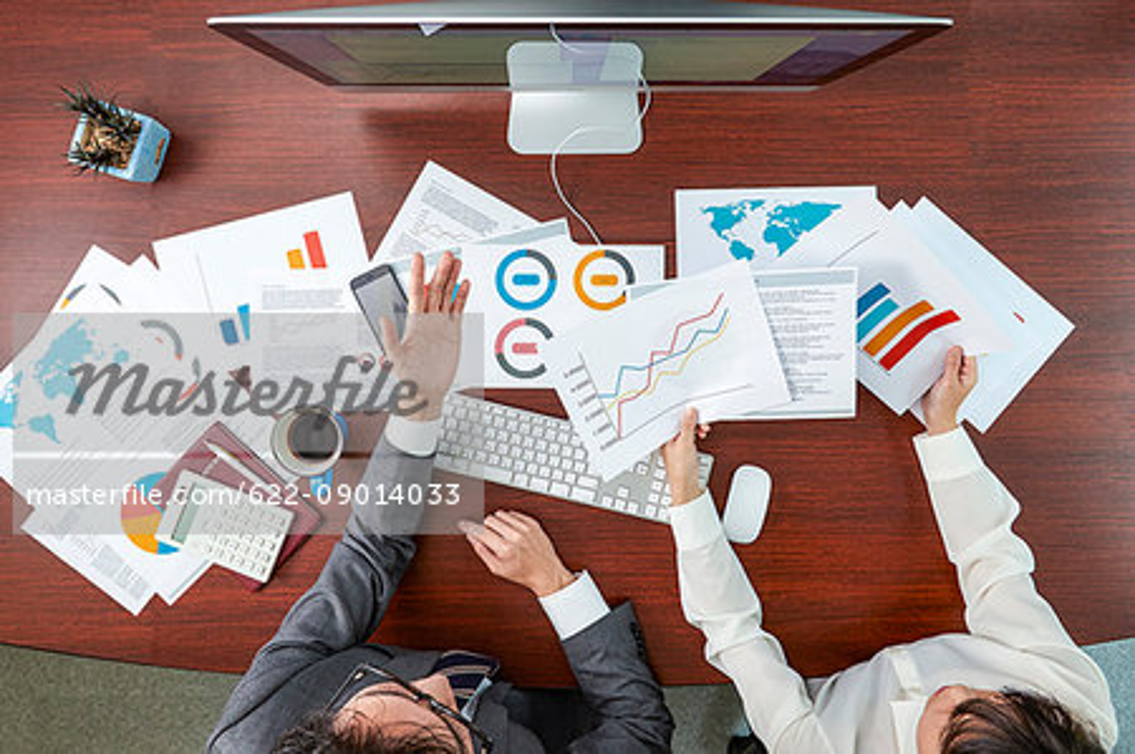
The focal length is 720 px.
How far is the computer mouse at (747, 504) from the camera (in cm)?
98.6
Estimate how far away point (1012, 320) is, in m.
1.01
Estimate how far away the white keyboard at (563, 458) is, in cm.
98.3
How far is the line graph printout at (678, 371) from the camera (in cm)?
95.2
